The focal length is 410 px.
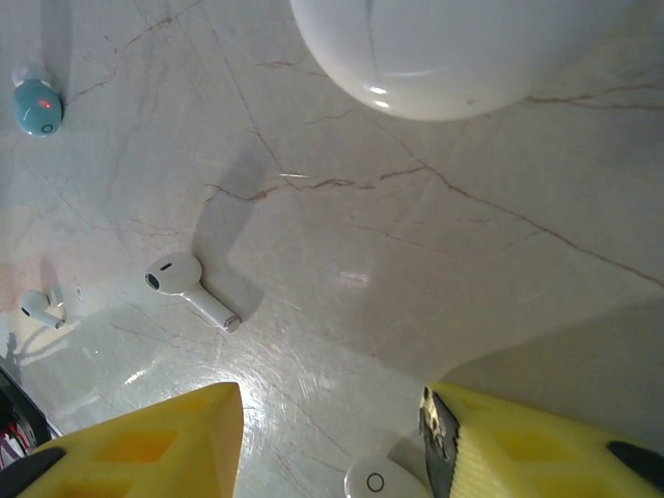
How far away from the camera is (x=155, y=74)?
118mm

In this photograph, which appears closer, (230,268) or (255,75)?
(255,75)

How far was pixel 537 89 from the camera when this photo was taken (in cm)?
6.1

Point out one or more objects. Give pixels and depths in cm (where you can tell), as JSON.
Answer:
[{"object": "closed white case", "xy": [447, 52], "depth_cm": 4.9}, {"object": "white earbud", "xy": [380, 483]}]

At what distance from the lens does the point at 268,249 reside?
11.0 cm

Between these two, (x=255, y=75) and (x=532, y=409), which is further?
(x=255, y=75)

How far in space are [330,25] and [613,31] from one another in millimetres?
38

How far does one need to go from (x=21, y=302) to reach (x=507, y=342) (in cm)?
27.5

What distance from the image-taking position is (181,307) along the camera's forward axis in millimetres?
149

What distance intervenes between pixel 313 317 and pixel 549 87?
0.072 metres

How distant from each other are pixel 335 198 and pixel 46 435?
16.64 inches

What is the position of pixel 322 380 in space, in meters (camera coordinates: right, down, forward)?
(-0.001, 0.036, 0.112)

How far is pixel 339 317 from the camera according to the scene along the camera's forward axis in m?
0.101

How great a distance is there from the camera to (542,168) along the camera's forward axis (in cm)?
6.4

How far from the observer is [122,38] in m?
0.123

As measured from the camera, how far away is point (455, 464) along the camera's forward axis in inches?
2.89

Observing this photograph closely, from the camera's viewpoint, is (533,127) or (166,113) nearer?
(533,127)

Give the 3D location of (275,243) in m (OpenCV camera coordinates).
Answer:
(-0.014, -0.002, 0.108)
